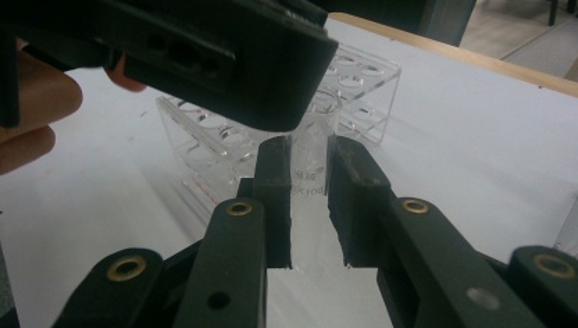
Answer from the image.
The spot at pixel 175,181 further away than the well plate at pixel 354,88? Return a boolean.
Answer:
true
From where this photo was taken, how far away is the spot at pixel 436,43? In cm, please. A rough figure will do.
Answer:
50 centimeters or so.
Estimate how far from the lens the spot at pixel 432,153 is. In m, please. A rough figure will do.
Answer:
Roughly 0.26 meters.
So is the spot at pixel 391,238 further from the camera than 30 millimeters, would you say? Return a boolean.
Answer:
true
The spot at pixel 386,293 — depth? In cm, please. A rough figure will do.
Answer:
8 centimeters.
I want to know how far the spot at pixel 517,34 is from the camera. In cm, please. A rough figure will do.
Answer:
About 246 centimeters from the camera.
